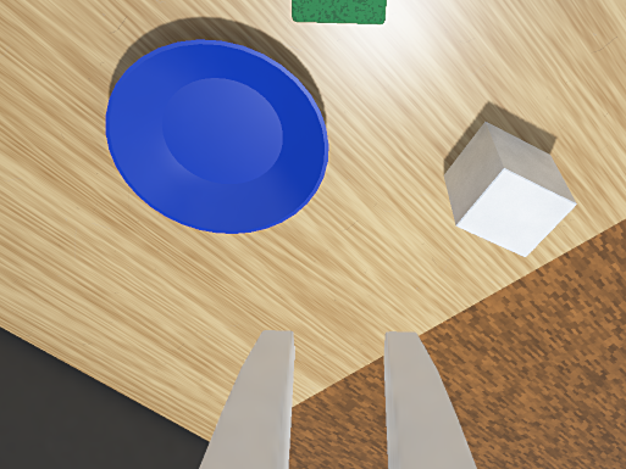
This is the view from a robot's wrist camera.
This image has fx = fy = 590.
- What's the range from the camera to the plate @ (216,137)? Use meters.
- ~0.452 meters
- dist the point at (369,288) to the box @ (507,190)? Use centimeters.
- ~19.3 centimeters
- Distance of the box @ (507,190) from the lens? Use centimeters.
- ~39.5 centimeters
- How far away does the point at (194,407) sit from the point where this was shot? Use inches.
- ~26.9 inches
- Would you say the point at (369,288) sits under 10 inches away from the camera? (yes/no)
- No
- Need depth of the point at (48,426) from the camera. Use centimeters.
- ~60.0 centimeters
